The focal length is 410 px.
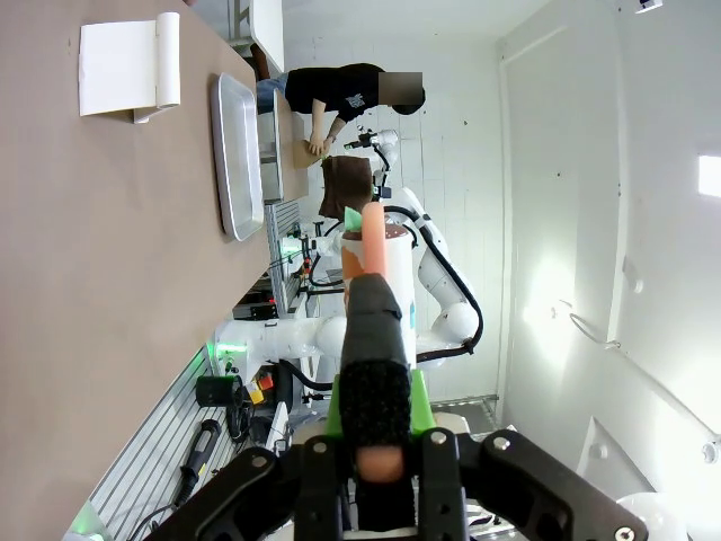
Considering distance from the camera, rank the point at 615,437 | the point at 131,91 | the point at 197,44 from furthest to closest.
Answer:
the point at 615,437, the point at 197,44, the point at 131,91

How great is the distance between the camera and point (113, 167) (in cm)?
38.6

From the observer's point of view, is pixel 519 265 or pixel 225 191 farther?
pixel 519 265

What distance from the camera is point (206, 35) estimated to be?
651 millimetres

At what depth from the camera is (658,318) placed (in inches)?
72.05

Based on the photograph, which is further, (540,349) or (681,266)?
(540,349)

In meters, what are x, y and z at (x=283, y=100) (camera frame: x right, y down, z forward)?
(-0.527, -1.179, 2.296)

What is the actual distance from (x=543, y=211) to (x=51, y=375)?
3537 millimetres

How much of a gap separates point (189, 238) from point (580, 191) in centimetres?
272.0

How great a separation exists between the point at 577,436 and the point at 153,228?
3.18m

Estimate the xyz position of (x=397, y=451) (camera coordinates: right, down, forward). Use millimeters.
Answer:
(8, 45, 109)

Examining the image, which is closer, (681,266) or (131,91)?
(131,91)

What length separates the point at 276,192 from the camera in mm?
2279

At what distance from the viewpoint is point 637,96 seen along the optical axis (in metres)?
1.74

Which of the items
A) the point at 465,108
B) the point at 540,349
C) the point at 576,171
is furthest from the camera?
the point at 465,108

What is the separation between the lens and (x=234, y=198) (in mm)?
869

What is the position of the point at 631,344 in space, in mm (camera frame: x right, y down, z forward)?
(1587, 319, 2091)

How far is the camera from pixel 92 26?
11.21 inches

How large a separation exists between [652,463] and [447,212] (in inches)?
120.25

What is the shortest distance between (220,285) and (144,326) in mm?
308

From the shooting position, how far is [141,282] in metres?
0.45

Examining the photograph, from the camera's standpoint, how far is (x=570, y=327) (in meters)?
2.89

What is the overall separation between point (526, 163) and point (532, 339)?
5.443 ft
